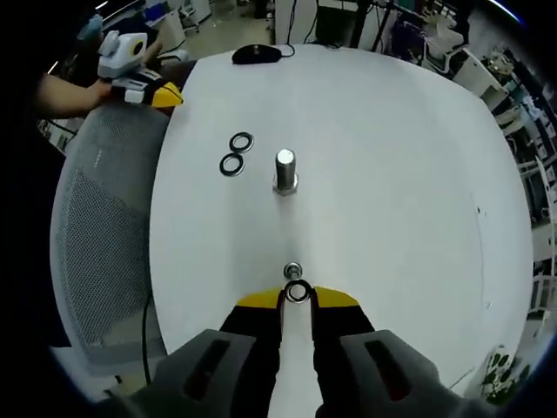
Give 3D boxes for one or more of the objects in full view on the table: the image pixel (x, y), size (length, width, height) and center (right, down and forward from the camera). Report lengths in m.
- silver metal bolt: [285, 178]; [0.025, 0.024, 0.068]; [0.008, -0.035, 0.194] m

